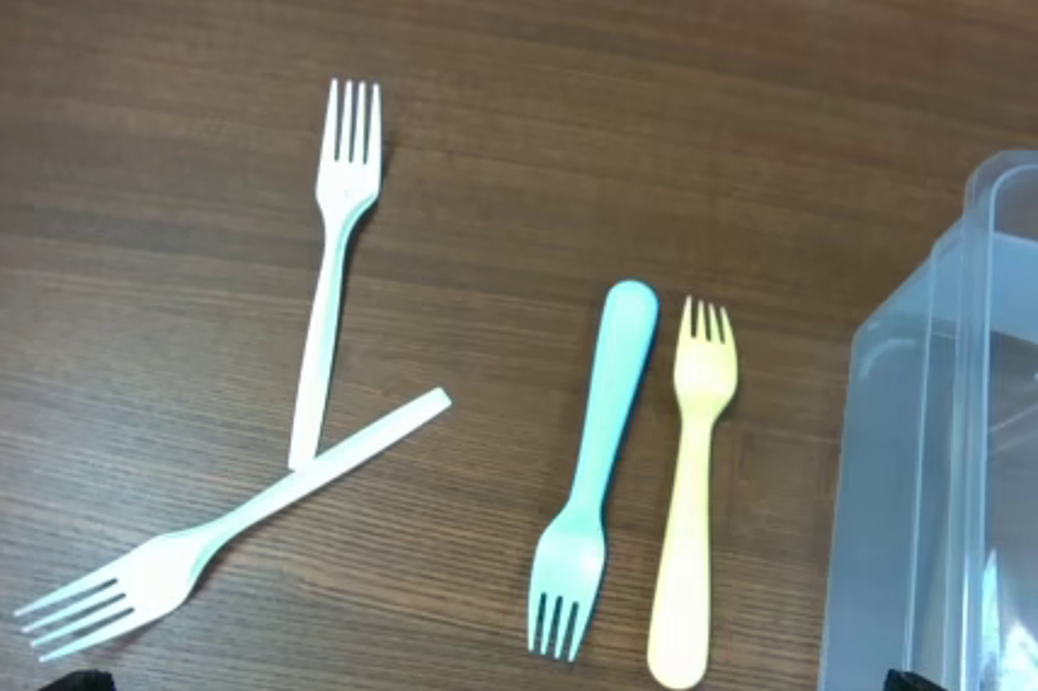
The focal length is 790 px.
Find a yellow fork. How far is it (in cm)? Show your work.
Location: (706, 345)
Edges: (675, 689), (712, 306)
Apparent size = sqrt((712 - 675)^2 + (689 - 306)^2) = 385 px
Real size ≈ 15.8 cm
Distance from the camera = focal length * real size / apparent size = 790 * 15.8 / 385 = 32.4 cm
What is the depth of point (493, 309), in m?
0.330
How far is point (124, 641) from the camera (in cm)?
27.6
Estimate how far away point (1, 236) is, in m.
0.324
